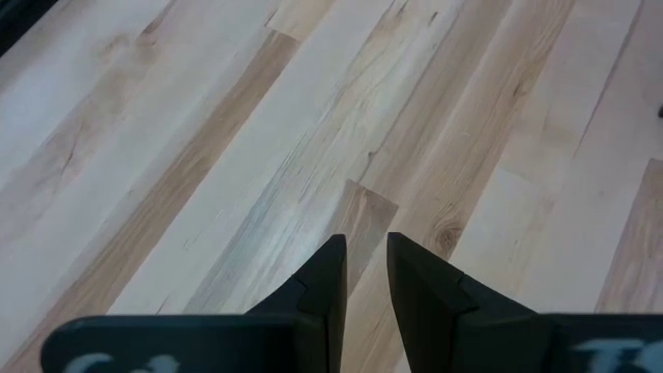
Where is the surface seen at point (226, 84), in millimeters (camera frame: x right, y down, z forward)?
(-87, -84, 267)

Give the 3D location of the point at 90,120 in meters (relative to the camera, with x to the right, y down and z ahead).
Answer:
(-0.195, -0.055, 0.265)

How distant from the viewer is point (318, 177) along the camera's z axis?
0.24 m

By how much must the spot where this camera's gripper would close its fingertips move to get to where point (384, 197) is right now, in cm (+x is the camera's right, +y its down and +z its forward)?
(2.4, -1.4, 12.1)

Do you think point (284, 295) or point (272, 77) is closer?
point (284, 295)

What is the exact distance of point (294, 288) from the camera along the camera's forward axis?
0.07 meters

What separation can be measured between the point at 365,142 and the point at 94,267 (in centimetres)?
20.7

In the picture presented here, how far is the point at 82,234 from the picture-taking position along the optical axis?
236 millimetres

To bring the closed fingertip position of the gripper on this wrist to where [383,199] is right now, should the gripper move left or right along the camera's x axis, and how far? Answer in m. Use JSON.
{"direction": "right", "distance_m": 0.024}

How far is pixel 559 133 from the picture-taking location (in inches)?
9.31

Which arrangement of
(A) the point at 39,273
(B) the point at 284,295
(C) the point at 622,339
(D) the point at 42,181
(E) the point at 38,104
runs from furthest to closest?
(E) the point at 38,104 > (D) the point at 42,181 > (A) the point at 39,273 > (B) the point at 284,295 > (C) the point at 622,339

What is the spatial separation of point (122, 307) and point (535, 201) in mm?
283

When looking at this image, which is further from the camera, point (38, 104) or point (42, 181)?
point (38, 104)

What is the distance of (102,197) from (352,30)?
0.763 ft

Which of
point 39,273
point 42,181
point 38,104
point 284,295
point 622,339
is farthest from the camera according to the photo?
point 38,104

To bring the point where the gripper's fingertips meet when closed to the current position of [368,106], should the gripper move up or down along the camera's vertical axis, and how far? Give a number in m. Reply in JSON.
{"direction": "up", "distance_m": 0.082}

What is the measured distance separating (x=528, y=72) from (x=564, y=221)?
0.380ft

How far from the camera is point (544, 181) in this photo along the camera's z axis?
8.92 inches

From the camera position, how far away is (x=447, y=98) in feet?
0.82

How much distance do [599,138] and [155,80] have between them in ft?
1.11

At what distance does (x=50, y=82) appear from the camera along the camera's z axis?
279 mm

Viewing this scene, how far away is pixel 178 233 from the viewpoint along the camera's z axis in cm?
23.2

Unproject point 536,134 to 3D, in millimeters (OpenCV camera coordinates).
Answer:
(144, -40, 237)

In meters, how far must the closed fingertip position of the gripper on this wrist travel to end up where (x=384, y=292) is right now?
0.11

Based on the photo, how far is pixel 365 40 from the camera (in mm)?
272

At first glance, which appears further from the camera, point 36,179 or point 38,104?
point 38,104

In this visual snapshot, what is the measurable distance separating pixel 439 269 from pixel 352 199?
0.16 m
